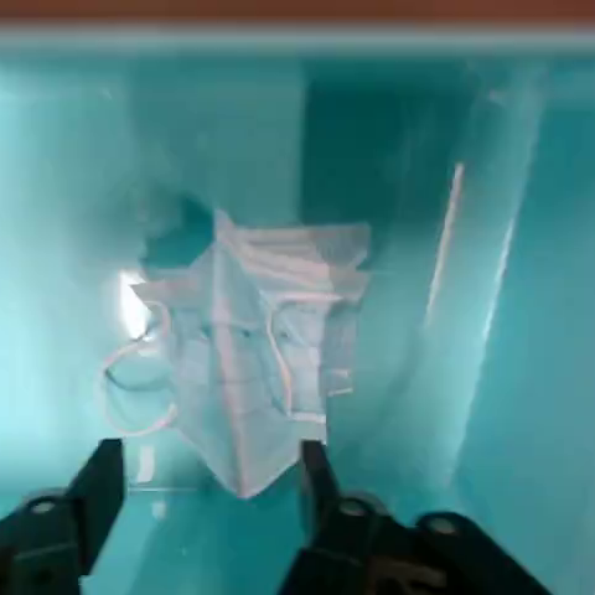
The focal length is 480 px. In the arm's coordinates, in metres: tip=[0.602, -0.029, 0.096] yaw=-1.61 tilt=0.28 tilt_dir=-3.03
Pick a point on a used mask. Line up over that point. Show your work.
Used mask: pixel (251, 372)
Going straight down, the gripper lands at: (216, 369)
Error right in the picture ≈ 0.015 m
Error up in the picture ≈ -0.004 m
Picture right, in the arm's axes = (cos(yaw), sin(yaw)) = (cos(-1.61), sin(-1.61)) = (-0.039, -0.999)
Picture up, in the arm's axes = (-sin(yaw), cos(yaw)) = (0.999, -0.039)
Move = error right * picture right + error up * picture up = 0.015 * (-0.039, -0.999) + (-0.004) * (0.999, -0.039) = (-0.005, -0.015) m
Goal = tip + move = (0.602, -0.029) + (-0.005, -0.015) = (0.597, -0.044) m
Length of the move = sqrt((-0.005)^2 + (-0.015)^2) = 0.016 m
Already lined up (within 0.02 m)? 0.016 < 0.02, so yes
